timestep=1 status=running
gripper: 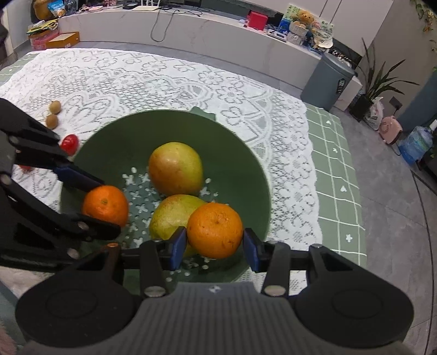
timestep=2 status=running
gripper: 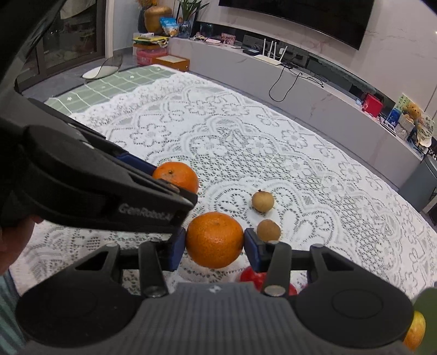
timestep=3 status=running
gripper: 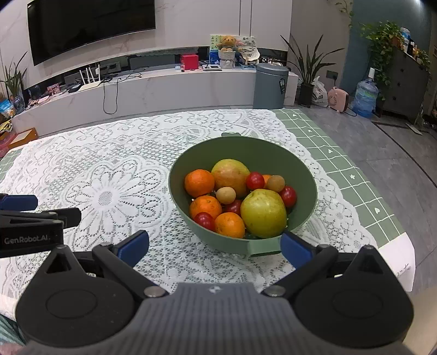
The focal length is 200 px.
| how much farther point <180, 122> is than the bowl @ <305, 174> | 26 cm |
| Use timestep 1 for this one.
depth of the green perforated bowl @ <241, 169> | 22 cm |
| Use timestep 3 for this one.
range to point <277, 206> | 25 cm |
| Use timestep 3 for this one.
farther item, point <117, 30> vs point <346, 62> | Point <346, 62> |
